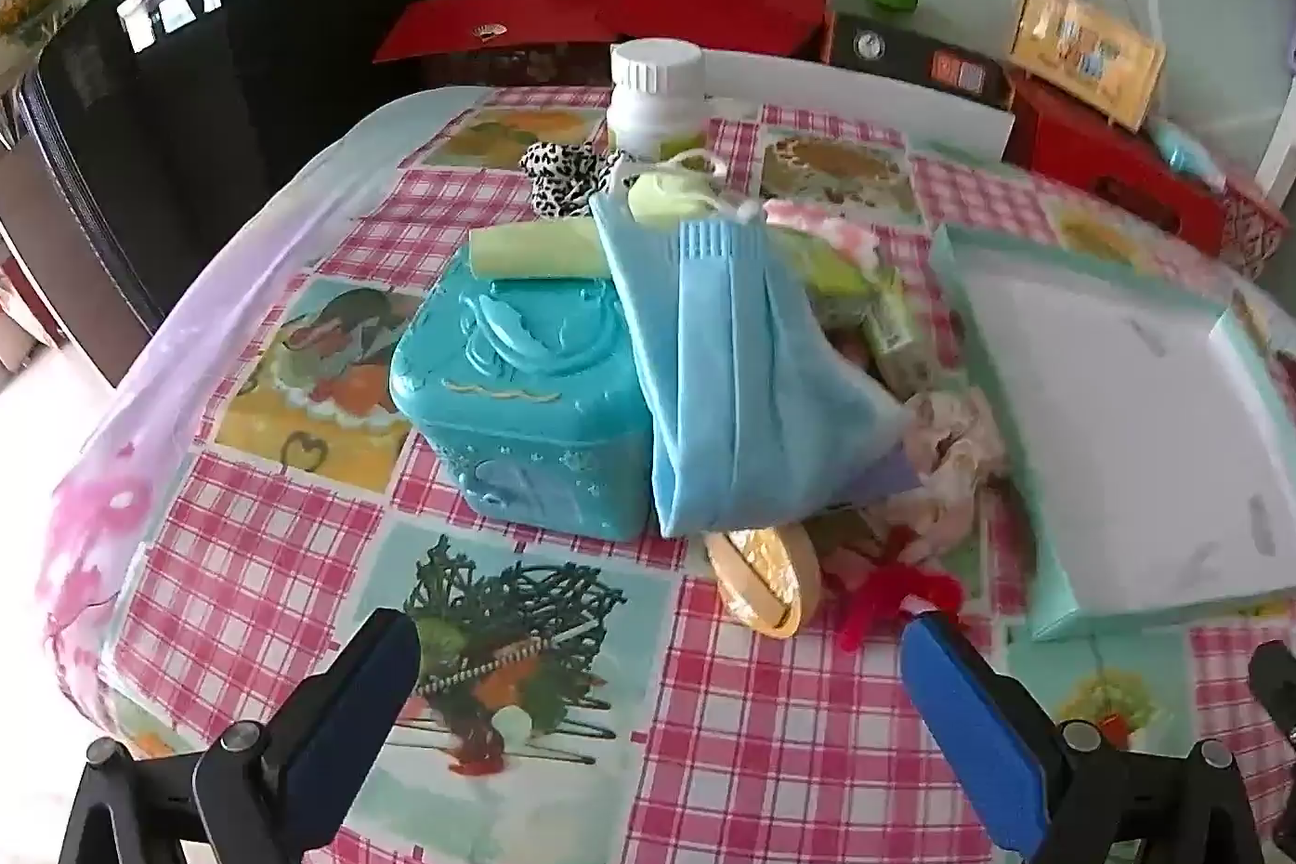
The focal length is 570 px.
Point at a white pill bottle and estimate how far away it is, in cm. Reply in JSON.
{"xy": [656, 117], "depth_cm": 26.7}
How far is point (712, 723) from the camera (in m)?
0.17
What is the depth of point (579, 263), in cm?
15.3
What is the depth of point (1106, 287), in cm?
28.2
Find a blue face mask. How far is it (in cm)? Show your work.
Position in the image: (764, 423)
Edge pixels: (727, 220), (791, 520)
Apparent size = sqrt((791 - 727)^2 + (520 - 220)^2) = 307 px
Physical size ≈ 7.6 cm
Distance from the camera = focal length * physical size / apparent size = 570 * 7.6 / 307 = 14.1 cm
